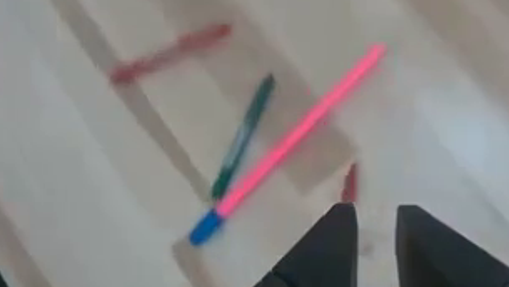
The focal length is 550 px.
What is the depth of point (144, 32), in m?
0.380
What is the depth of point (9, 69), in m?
0.382
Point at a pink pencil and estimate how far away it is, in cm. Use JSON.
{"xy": [211, 222], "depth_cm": 33.7}
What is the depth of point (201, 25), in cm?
37.7
